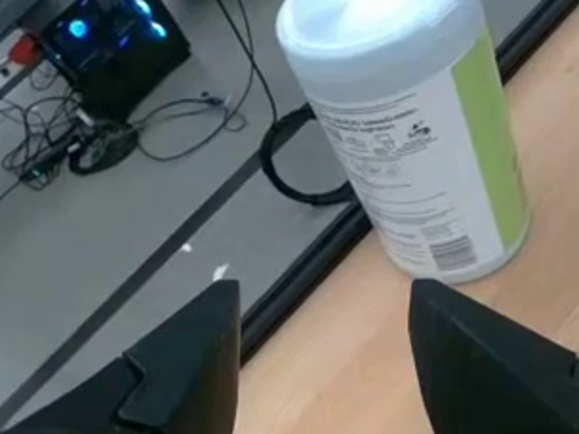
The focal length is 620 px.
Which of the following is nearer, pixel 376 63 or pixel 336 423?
pixel 376 63

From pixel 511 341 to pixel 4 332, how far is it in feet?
6.914

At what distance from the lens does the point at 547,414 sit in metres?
0.065

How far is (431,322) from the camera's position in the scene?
0.317 ft

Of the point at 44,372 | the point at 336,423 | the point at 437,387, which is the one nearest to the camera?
the point at 437,387

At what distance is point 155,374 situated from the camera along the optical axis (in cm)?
7.1

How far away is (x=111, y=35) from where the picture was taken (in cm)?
230.9

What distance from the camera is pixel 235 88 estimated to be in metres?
2.200

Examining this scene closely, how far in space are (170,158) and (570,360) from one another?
210.4 centimetres

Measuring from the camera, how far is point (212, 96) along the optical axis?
2.241 m

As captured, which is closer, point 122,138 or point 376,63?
point 376,63

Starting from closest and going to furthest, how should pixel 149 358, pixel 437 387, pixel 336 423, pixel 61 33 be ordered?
pixel 149 358 → pixel 437 387 → pixel 336 423 → pixel 61 33

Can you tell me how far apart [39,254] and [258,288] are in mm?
938

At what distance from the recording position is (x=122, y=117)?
2.437 metres

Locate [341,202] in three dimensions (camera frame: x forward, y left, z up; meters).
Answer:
(1.655, -0.137, 0.039)

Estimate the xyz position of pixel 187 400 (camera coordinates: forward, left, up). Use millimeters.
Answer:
(68, 11, -20)

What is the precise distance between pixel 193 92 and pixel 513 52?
1.901m

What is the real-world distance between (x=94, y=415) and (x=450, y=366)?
51mm

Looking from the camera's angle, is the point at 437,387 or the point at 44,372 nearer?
the point at 437,387

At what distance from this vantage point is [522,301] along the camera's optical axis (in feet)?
1.337

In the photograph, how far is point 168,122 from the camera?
225.4 cm

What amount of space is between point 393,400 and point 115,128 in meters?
2.108

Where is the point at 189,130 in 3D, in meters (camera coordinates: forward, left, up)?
(2.173, 0.358, 0.309)
